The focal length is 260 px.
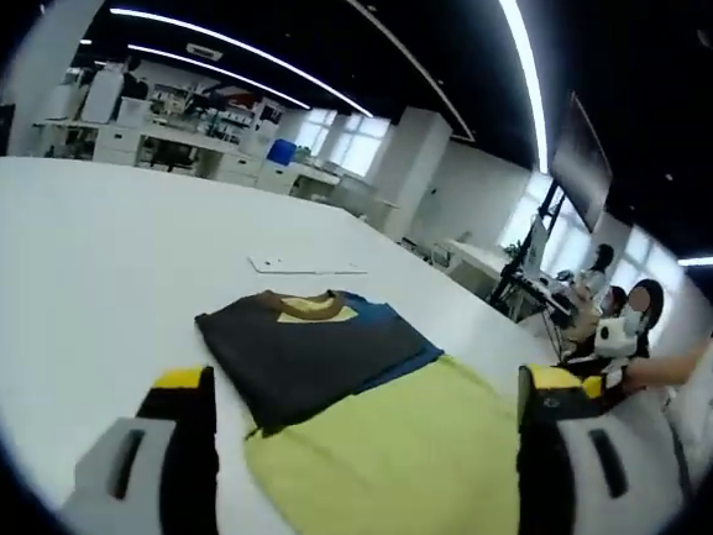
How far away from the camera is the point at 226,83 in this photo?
4.758 meters

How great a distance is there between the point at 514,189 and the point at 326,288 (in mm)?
5262

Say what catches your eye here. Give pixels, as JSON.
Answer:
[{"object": "white table", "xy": [69, 255]}]

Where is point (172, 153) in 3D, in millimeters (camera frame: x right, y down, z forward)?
(-2171, -1307, 2268)

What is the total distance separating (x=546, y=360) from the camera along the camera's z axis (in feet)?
1.914

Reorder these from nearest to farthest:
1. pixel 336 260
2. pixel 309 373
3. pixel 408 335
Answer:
1. pixel 309 373
2. pixel 408 335
3. pixel 336 260

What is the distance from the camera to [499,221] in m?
4.520

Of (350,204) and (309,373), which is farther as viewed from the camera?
(350,204)

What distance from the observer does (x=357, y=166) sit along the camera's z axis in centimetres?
584.9

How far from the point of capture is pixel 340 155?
20.235 ft

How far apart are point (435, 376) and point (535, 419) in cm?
31.4

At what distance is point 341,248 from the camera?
72.6 centimetres

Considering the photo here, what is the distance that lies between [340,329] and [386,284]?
276 mm

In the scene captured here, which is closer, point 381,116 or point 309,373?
point 309,373

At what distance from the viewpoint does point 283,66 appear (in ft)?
13.339

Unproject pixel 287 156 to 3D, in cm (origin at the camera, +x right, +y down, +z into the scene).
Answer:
(-73.8, -116.8, 250.9)

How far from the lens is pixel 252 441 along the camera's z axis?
15.9cm

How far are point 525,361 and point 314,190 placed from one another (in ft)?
10.445
